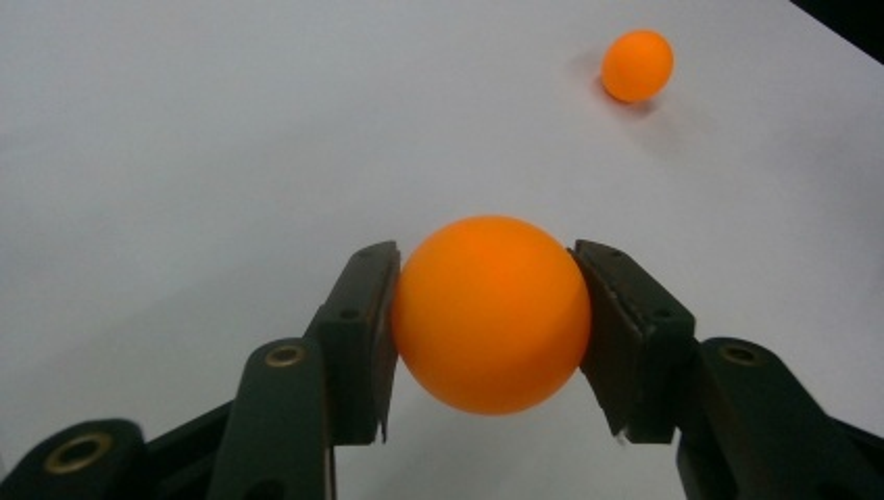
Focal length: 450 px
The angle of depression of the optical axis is 58°.
